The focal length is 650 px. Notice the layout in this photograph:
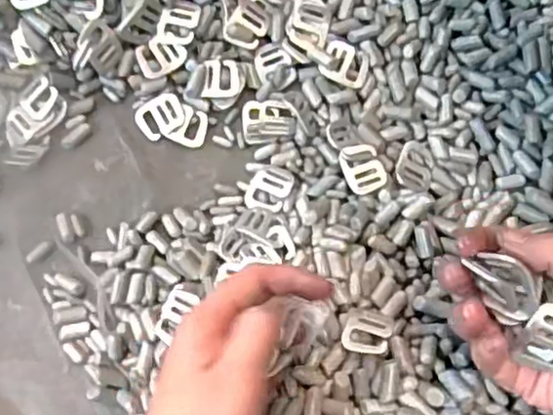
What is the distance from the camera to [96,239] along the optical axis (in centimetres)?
44.2

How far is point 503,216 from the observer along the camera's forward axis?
0.420 meters

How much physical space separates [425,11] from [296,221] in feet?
0.581

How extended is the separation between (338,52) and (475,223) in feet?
0.482

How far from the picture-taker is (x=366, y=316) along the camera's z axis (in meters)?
0.381

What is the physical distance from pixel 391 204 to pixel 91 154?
208mm

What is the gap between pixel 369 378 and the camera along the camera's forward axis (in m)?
0.366

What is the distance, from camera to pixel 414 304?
1.270 feet

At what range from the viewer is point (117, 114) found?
0.455m

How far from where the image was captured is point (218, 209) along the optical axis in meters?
0.439

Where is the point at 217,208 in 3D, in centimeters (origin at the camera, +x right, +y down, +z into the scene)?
(-4.0, 0.0, 44.0)

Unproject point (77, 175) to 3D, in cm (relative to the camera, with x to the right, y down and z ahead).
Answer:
(-13.7, -2.2, 44.7)

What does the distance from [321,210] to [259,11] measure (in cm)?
14.6

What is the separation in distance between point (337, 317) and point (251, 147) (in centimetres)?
13.4

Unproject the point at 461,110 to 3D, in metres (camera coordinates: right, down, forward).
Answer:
(0.127, -0.066, 0.443)

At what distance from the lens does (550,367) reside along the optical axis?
0.312 meters

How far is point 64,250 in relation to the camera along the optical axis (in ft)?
1.439
